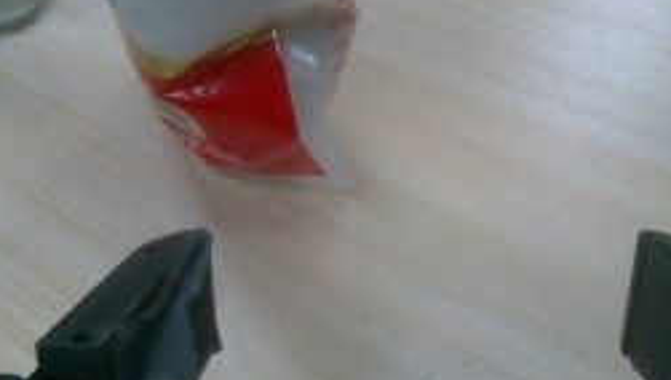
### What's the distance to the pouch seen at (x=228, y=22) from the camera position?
13.3 cm

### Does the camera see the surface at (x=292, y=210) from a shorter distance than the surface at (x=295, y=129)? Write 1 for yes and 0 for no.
0

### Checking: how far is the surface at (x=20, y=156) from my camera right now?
21.5 cm

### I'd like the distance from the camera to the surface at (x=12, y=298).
17.5 cm

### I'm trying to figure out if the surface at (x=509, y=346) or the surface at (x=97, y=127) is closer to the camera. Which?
the surface at (x=509, y=346)

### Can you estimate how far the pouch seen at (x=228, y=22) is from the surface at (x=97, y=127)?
11.0 cm

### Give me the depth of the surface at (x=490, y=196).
18.4 cm

